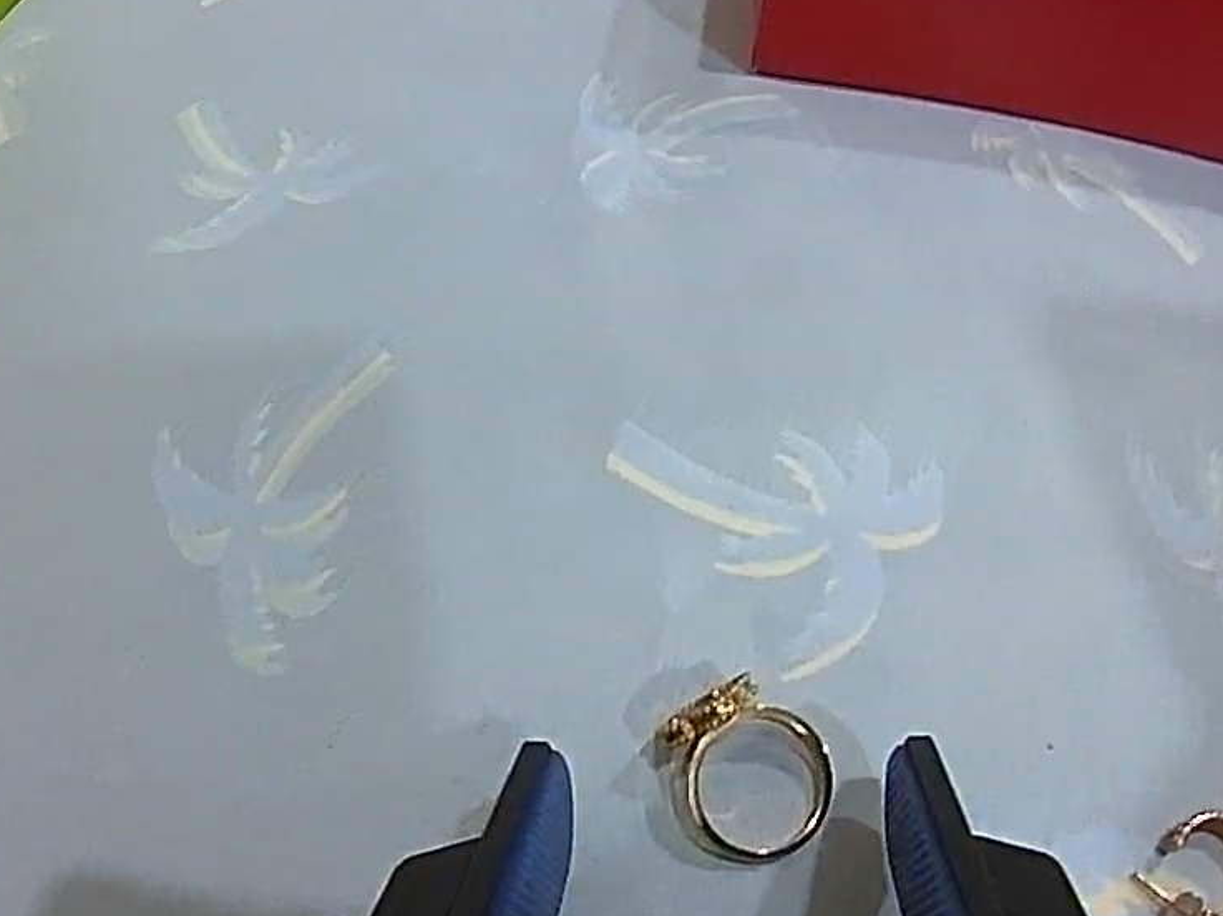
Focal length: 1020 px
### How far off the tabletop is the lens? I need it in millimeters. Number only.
128

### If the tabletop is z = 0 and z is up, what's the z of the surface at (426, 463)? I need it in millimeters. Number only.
0

